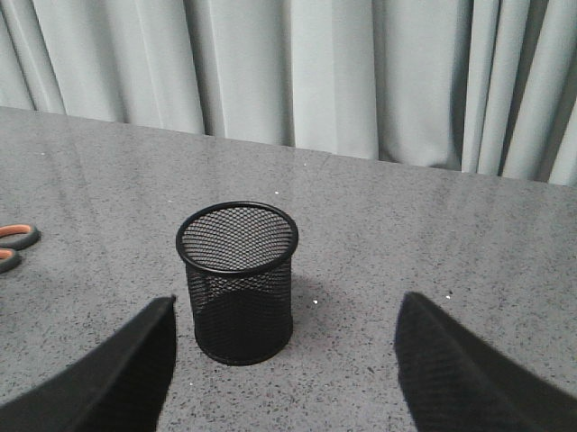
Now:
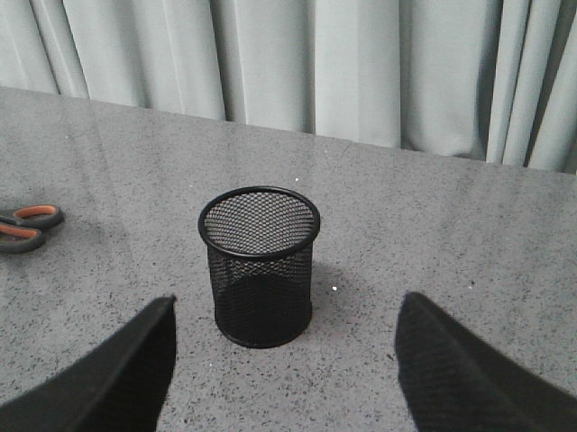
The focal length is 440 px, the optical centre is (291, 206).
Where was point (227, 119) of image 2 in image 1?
[206, 133]
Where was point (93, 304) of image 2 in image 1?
[70, 325]
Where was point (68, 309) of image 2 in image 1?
[44, 330]
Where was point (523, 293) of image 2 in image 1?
[499, 302]
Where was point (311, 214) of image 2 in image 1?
[289, 228]
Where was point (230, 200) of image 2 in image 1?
[208, 216]
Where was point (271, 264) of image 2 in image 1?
[251, 279]
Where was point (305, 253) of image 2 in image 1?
[284, 267]
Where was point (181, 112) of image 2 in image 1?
[160, 126]
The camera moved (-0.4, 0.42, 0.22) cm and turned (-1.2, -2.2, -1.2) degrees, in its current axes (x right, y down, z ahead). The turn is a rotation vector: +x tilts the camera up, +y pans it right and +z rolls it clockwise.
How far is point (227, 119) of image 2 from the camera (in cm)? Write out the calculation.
Same point in image 1: (206, 133)
Lens distortion: small
Corrected for the turn = (206, 133) rotated by (1.2, 2.2, 1.2) degrees = (225, 122)
Disparity in y = 122 - 119 = 3 px, too small to triangulate
Depth by eye ≈ 74.7 cm
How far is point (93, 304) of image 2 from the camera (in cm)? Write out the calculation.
Same point in image 1: (70, 325)
Lens distortion: small
Corrected for the turn = (70, 325) rotated by (1.2, 2.2, 1.2) degrees = (90, 309)
Disparity in y = 309 - 304 = 5 px, too small to triangulate
Depth by eye ≈ 38.4 cm
